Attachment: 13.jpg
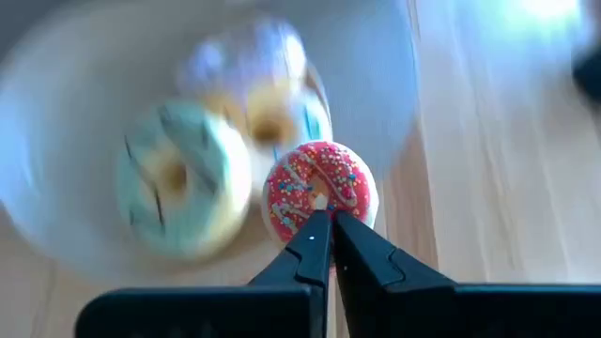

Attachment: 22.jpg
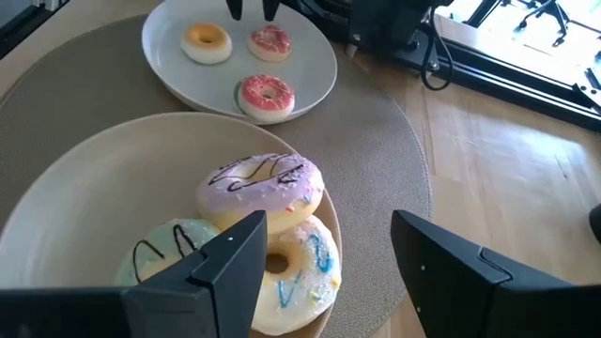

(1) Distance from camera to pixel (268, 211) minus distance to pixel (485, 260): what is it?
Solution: 4.2 inches.
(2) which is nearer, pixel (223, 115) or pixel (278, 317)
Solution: Pixel (278, 317).
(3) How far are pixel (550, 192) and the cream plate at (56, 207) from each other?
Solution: 19.0 inches.
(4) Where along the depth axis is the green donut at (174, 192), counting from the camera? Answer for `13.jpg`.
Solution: 6.4 inches.
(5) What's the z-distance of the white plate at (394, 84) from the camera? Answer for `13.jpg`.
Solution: 11.1 inches.
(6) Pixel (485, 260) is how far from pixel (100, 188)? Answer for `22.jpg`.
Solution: 9.2 inches.
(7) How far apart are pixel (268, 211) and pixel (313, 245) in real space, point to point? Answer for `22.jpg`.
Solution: 1.6 inches.
